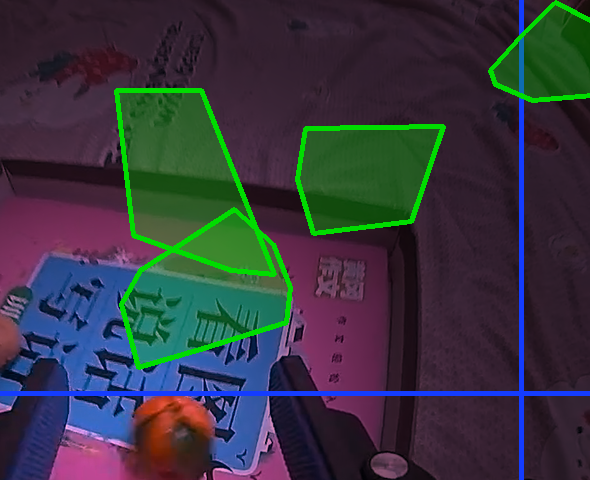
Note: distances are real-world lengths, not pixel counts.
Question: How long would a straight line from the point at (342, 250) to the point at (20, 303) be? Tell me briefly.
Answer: I get 21 cm.

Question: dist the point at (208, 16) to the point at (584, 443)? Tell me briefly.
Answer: 56 cm

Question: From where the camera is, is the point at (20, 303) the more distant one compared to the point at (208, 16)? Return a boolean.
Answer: false

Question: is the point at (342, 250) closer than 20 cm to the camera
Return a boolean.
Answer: false

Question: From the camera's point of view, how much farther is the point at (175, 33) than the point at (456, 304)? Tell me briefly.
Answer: Depth difference is 22 cm.

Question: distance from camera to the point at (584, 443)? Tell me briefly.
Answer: Looks like 24 cm.

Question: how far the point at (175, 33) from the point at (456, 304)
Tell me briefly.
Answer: Straight line: 42 cm.

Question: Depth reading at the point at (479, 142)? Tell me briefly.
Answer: It's roughly 42 cm from the lens.

